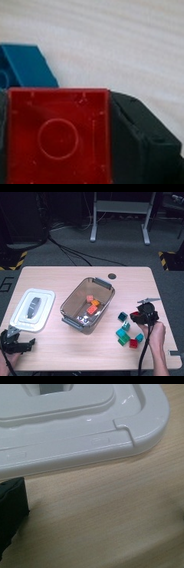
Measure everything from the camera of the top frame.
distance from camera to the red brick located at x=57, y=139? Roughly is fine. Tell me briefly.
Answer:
The depth is 9 cm.
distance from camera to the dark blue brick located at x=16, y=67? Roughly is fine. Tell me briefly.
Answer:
The depth is 17 cm.
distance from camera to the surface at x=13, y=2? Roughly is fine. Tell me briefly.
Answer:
The depth is 21 cm.
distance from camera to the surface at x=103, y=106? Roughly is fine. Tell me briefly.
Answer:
The depth is 10 cm.
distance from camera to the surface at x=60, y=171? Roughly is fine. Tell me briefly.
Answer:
The depth is 9 cm.
